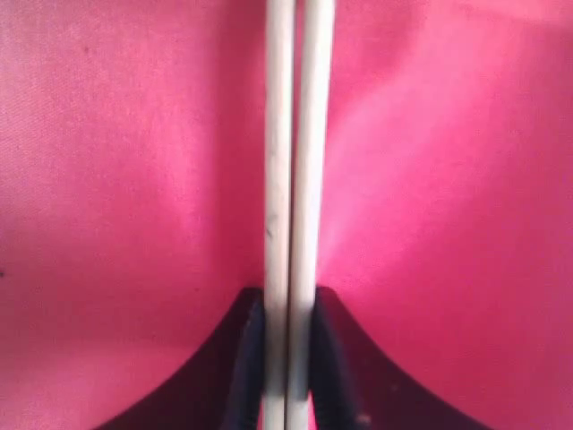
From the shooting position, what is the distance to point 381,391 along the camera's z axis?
0.233 feet

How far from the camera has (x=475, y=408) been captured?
12.7 cm

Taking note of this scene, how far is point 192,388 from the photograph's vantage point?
71mm

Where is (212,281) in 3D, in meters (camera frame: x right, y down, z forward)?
(-0.018, 0.021, 0.112)

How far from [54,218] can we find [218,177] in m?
0.042

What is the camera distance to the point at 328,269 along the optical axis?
111 millimetres

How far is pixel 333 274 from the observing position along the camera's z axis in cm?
11.1

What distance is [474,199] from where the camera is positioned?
0.109 metres

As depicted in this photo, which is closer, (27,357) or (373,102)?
(373,102)

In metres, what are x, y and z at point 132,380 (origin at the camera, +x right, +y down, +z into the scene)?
(-0.042, 0.050, 0.123)

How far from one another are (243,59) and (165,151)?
27 millimetres

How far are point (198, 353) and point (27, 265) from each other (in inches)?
2.26

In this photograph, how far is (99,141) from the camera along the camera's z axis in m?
0.102

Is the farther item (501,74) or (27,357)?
(27,357)

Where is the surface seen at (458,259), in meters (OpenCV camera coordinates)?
(0.045, 0.016, 0.114)

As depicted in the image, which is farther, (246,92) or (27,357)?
(27,357)

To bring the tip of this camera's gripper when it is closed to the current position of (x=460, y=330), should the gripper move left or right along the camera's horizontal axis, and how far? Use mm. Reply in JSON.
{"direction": "right", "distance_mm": 45}

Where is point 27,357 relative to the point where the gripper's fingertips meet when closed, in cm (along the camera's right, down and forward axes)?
(-7.1, 1.0, 0.0)

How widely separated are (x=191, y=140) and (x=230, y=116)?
11 mm

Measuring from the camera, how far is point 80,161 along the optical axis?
104 millimetres

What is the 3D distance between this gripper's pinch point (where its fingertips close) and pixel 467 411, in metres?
0.058

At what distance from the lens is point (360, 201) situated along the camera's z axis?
0.105 m

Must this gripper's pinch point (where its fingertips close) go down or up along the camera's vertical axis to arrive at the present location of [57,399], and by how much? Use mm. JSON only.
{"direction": "down", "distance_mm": 23}

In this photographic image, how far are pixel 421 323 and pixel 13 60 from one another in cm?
11.6

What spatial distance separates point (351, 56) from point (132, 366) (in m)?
0.098
